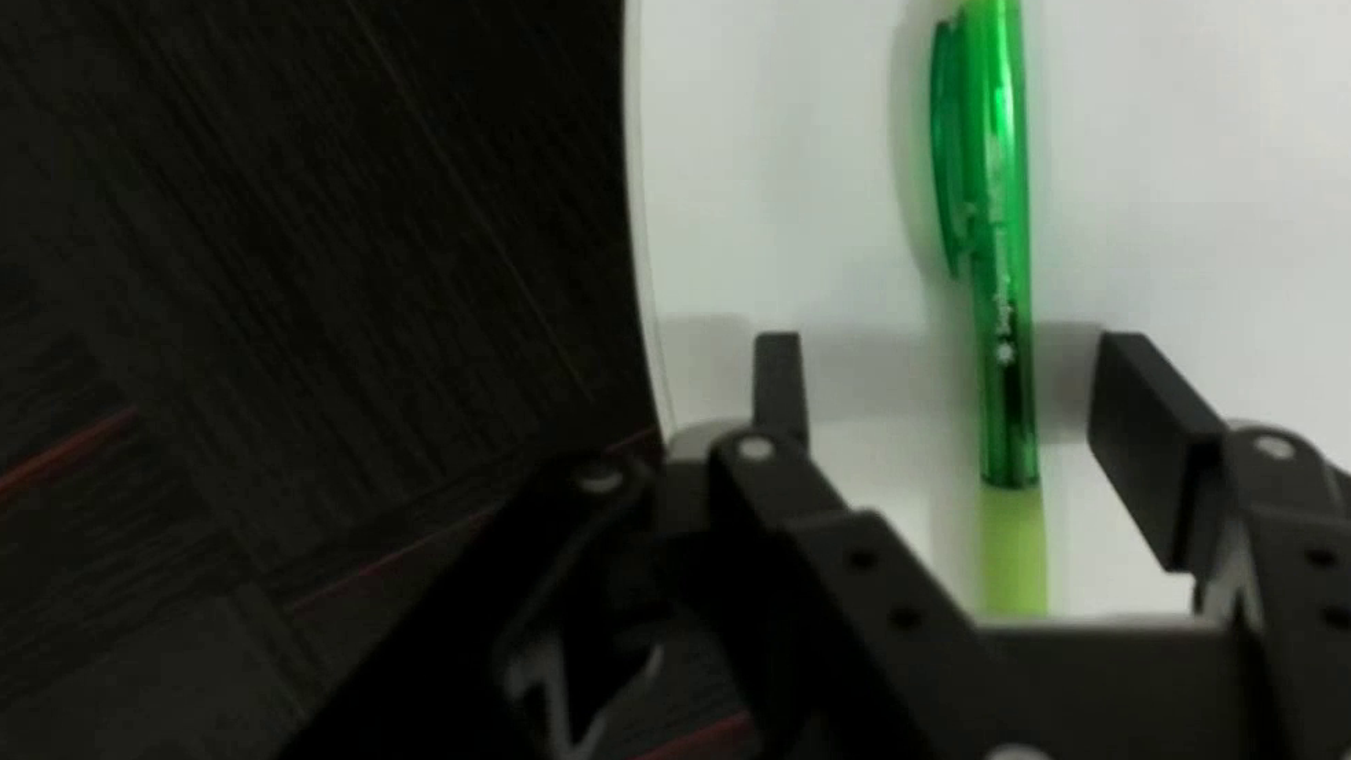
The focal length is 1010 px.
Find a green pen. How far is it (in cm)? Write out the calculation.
Position in the image: (1003, 197)
Edges: (952, 274), (1030, 271)
Size in pixels = √((1030 − 952)² + (274 − 271)²) = 78 px
True size ≈ 1.3 cm
Distance from the camera = focal length × true size ÷ size in pixels = 1010 × 1.3 ÷ 78 = 16.8 cm
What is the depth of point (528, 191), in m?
0.85
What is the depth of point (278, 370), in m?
0.91
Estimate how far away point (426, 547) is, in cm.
93.7
